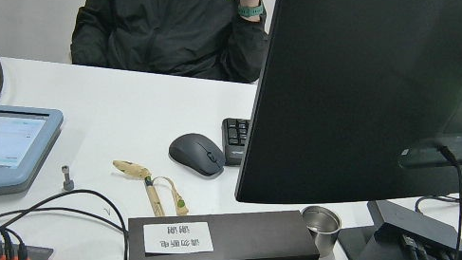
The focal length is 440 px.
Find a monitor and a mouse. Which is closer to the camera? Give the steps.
Monitor: pixel (390, 67), depth ~ 39.6 cm
Mouse: pixel (194, 151), depth ~ 74.6 cm
Comparison: 39.6 < 74.6
Answer: monitor
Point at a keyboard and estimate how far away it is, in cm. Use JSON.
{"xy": [234, 127], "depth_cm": 83.5}
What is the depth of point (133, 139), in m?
0.807
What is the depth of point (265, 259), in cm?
51.5
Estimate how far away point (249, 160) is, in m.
0.448
